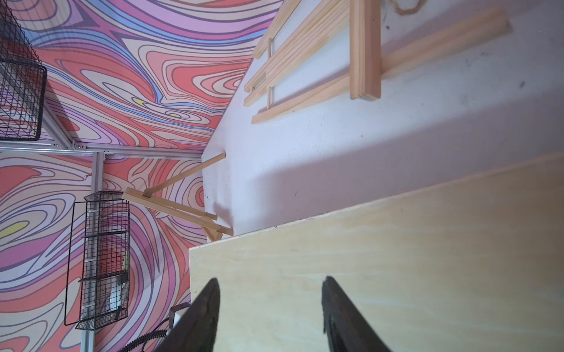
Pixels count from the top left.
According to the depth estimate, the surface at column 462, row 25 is 132 millimetres from the camera.
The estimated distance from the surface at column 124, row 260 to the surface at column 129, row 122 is 446 millimetres.
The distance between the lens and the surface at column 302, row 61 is 290 millimetres.
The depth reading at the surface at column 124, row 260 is 688 millimetres.
